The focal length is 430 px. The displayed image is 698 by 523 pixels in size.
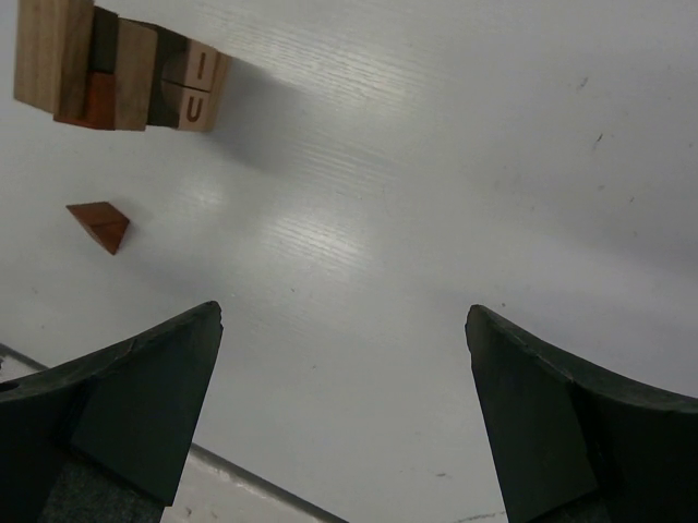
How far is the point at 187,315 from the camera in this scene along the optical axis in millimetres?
129

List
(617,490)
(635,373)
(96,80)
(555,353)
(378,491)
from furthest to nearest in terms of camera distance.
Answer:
(378,491) → (635,373) → (96,80) → (555,353) → (617,490)

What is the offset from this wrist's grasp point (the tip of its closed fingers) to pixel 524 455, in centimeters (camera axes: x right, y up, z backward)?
(4.3, -2.6, 5.3)

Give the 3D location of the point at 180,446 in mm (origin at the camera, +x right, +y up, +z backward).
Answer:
(-49, -52, -118)

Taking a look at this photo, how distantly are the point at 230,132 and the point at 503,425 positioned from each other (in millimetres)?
301

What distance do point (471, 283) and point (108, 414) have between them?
10.27 inches

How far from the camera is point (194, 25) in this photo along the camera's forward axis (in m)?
0.324

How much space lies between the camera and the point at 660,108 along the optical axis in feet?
0.831

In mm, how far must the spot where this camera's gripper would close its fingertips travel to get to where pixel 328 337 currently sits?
209

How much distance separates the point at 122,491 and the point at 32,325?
469 millimetres

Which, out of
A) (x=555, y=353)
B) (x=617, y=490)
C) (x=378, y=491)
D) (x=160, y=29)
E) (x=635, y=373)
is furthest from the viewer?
(x=378, y=491)

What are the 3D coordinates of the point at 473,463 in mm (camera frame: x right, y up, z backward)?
(93, -164, -341)

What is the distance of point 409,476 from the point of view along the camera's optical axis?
361 mm

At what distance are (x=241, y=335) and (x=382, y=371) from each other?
0.128 m

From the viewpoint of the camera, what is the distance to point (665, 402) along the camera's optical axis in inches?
2.56

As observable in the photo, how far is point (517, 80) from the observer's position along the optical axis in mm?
272

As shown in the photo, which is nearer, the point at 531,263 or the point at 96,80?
the point at 96,80

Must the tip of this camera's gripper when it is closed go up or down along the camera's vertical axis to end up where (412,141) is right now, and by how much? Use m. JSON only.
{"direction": "up", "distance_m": 0.101}

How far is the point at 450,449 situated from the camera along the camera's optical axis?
0.344 metres

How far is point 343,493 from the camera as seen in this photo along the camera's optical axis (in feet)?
1.263

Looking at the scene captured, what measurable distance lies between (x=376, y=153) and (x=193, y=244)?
179 mm

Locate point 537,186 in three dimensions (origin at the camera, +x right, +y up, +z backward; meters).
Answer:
(0.119, 0.048, -0.283)

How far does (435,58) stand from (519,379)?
0.802ft

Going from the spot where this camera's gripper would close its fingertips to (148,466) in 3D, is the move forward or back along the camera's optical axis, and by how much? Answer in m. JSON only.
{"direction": "back", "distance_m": 0.049}

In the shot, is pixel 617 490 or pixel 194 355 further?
pixel 194 355

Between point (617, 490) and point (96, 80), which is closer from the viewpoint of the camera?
point (617, 490)

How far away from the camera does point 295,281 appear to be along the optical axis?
0.350 meters
